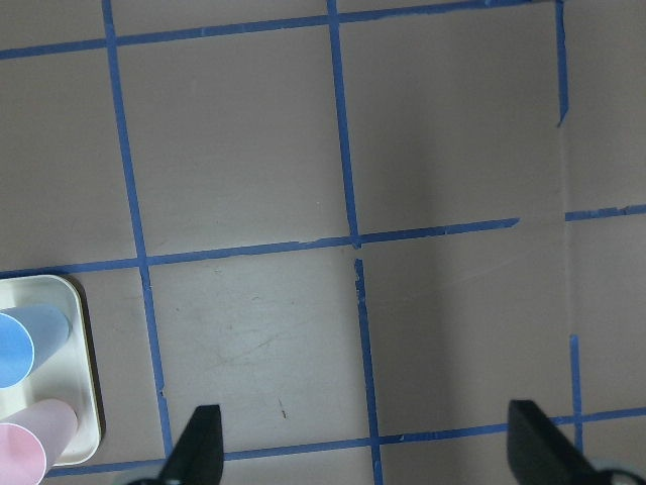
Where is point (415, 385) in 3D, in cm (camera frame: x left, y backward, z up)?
(-10.4, -54.4, -16.4)

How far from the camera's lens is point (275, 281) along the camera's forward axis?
529mm

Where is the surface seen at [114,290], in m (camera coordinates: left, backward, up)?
(0.238, -0.527, -0.052)

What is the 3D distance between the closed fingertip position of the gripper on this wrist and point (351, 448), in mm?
431

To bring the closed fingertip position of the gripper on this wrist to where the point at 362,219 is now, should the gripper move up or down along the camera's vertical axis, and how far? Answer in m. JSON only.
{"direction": "up", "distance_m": 0.085}

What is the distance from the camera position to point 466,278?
20.92 inches

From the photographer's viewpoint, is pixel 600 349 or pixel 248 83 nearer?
pixel 248 83

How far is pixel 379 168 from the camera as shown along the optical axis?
1.697 ft

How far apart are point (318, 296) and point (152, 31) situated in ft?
1.107

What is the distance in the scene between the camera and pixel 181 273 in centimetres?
52.6

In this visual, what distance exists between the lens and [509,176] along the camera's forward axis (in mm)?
520

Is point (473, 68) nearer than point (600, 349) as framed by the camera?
Yes

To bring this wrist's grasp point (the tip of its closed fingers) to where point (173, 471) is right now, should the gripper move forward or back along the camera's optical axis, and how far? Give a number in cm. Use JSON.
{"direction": "back", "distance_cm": 4.9}

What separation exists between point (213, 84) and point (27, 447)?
16.50 inches

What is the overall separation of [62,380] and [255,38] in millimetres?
439

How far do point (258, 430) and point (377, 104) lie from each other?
1.296 ft

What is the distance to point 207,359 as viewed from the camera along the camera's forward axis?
537mm

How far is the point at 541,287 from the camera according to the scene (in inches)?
21.02

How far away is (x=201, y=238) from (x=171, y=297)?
76 mm

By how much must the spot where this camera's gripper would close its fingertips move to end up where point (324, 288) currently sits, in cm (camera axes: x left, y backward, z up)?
(1.4, -37.0, 0.8)

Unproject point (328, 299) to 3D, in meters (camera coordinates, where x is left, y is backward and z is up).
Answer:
(-0.003, -0.532, -0.063)

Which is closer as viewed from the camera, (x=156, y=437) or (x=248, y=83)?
(x=248, y=83)

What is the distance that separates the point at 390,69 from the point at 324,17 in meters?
0.089

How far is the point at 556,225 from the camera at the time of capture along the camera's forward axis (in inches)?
20.74

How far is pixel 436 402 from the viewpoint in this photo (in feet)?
1.792
